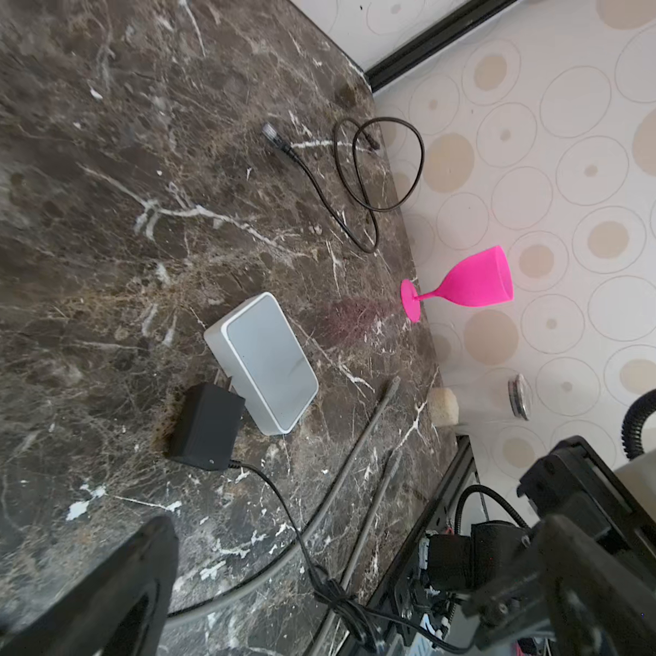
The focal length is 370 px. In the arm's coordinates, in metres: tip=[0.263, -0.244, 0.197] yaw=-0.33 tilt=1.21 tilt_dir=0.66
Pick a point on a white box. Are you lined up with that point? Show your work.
White box: at (251, 340)
Spot straight below the gripper: (50, 528)
Error right in the image ≈ 0.094 m
Error up in the image ≈ 0.125 m
Image right, in the arm's axes = (cos(yaw), sin(yaw)) = (cos(-0.33), sin(-0.33)) = (0.946, -0.324)
Image up, in the arm's axes = (-sin(yaw), cos(yaw)) = (0.324, 0.946)
Move = error right * image right + error up * image up = 0.094 * (0.946, -0.324) + 0.125 * (0.324, 0.946) = (0.129, 0.088) m
Goal = tip + move = (0.263, -0.244) + (0.129, 0.088) = (0.392, -0.156) m
Distance to move = sqrt(0.129^2 + 0.088^2) = 0.156 m
Lined up (within 0.02 m)? 0.156 >= 0.02, so no
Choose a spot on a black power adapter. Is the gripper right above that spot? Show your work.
Black power adapter: at (204, 435)
Spot straight below the gripper: (50, 528)
Error right in the image ≈ 0.063 m
Error up in the image ≈ 0.050 m
Image right, in the arm's axes = (cos(yaw), sin(yaw)) = (cos(-0.33), sin(-0.33)) = (0.946, -0.324)
Image up, in the arm's axes = (-sin(yaw), cos(yaw)) = (0.324, 0.946)
Move = error right * image right + error up * image up = 0.063 * (0.946, -0.324) + 0.050 * (0.324, 0.946) = (0.076, 0.027) m
Goal = tip + move = (0.263, -0.244) + (0.076, 0.027) = (0.339, -0.217) m
Distance to move = sqrt(0.076^2 + 0.027^2) = 0.081 m
Lined up (within 0.02 m)? 0.081 >= 0.02, so no
